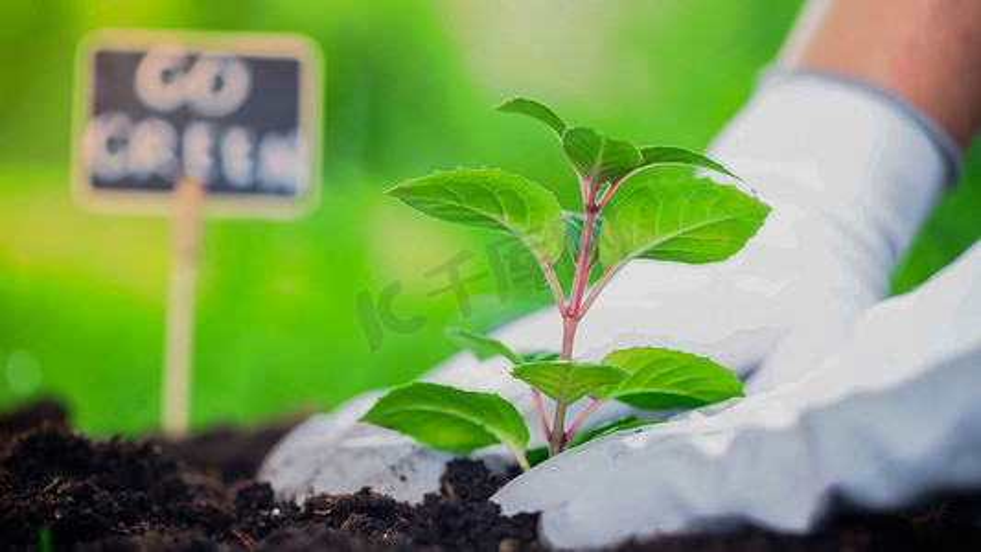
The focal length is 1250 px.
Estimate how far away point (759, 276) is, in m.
0.386
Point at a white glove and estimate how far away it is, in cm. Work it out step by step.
Position in the image: (707, 311)
Opposite edges: (299, 499), (934, 146)
Apparent size = √((934 − 299)² + (499 − 146)²) = 727 px
Physical size ≈ 23.6 cm
Depth = focal length × physical size ÷ apparent size = 1250 × 23.6 ÷ 727 = 40.6 cm
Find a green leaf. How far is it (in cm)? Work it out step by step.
Position in the image: (490, 205)
Opposite edges: (389, 190), (564, 229)
Apparent size = √((564 − 389)² + (229 − 190)²) = 179 px
Physical size ≈ 4.4 cm
Depth = focal length × physical size ÷ apparent size = 1250 × 4.4 ÷ 179 = 30.7 cm
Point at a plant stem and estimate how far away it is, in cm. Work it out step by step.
Position in the image: (584, 253)
Opposite edges: (573, 315), (595, 184)
Apparent size = √((595 − 573)² + (315 − 184)²) = 133 px
Physical size ≈ 3.3 cm
Depth = focal length × physical size ÷ apparent size = 1250 × 3.3 ÷ 133 = 31.0 cm
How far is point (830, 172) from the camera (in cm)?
42.5
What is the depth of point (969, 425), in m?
0.263
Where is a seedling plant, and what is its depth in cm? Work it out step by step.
Position in the image: (595, 253)
Opposite edges: (455, 451), (680, 149)
Apparent size = √((680 − 455)² + (451 − 149)²) = 377 px
Physical size ≈ 9.3 cm
Depth = focal length × physical size ÷ apparent size = 1250 × 9.3 ÷ 377 = 30.8 cm
